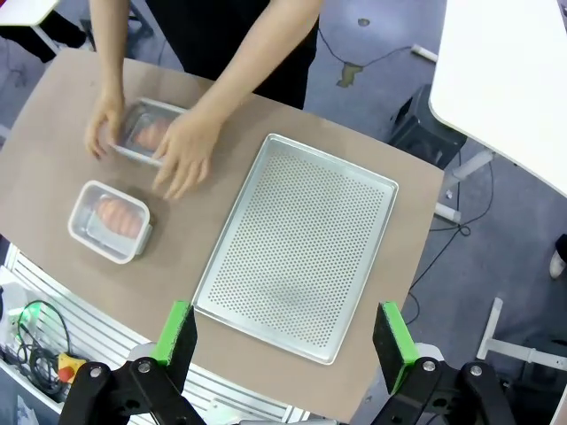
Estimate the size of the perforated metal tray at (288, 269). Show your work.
Physical size ≈ 40.7 cm
Edge pixels: (260, 338), (334, 157)
Apparent size = sqrt((334 - 260)^2 + (338 - 157)^2) = 196 px
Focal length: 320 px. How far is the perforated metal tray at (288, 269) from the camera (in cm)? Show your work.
Depth = focal length * physical size / apparent size = 320 * 40.7 / 196 = 66.4 cm
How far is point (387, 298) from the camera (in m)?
0.626
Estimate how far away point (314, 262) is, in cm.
63.9
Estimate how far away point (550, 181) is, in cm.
67.5
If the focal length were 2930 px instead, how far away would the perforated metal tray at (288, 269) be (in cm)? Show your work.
Depth = focal length * physical size / apparent size = 2930 * 40.7 / 196 = 608.4 cm
